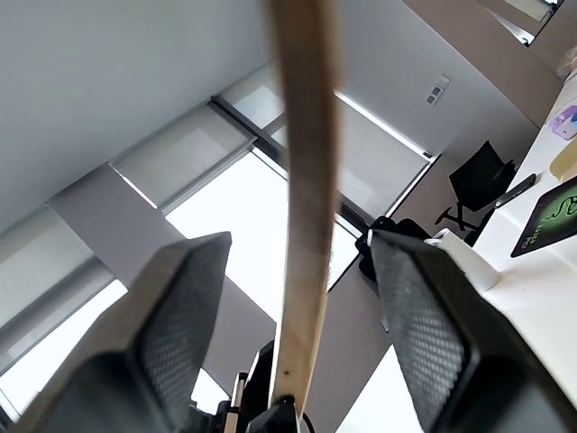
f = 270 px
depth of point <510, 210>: 92.8 centimeters
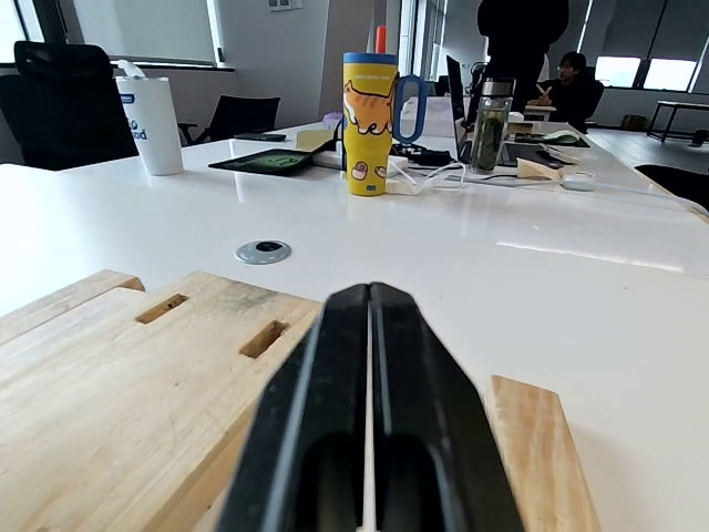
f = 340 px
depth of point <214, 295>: 24.8 centimeters
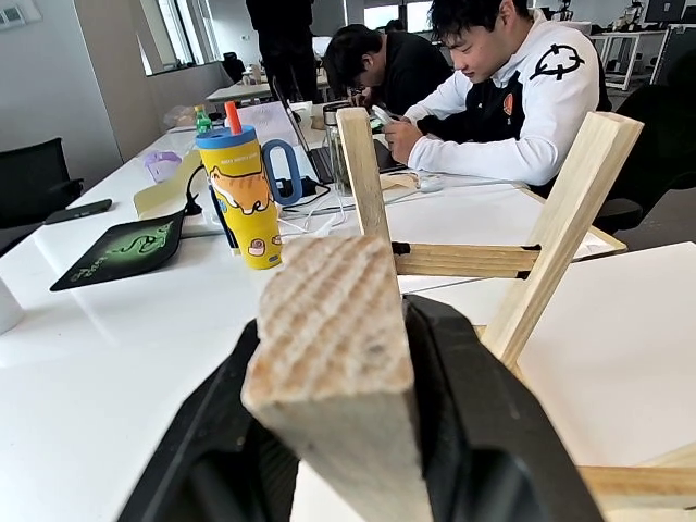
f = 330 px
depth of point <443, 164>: 78.8 centimeters
